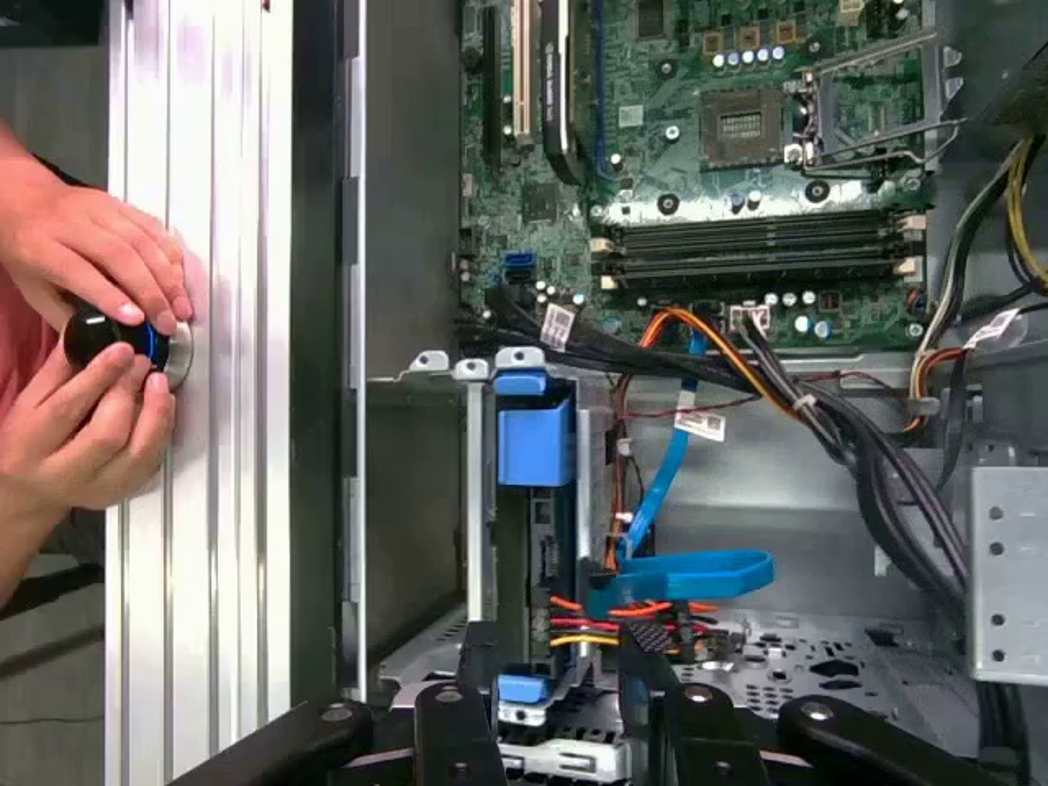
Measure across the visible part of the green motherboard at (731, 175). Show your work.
Physical span ≈ 24.1 cm
Edges: (464, 175), (930, 175)
Span in the image = 930 − 464 = 466 px
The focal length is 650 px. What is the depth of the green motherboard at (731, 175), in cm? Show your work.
Depth = focal length × physical span ÷ span in the image = 650 × 24.1 ÷ 466 = 33.6 cm
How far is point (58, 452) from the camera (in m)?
0.422
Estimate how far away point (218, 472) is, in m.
0.416
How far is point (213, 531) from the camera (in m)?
0.427
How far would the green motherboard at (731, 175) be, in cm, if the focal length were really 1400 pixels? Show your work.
Depth = focal length × physical span ÷ span in the image = 1400 × 24.1 ÷ 466 = 72.4 cm
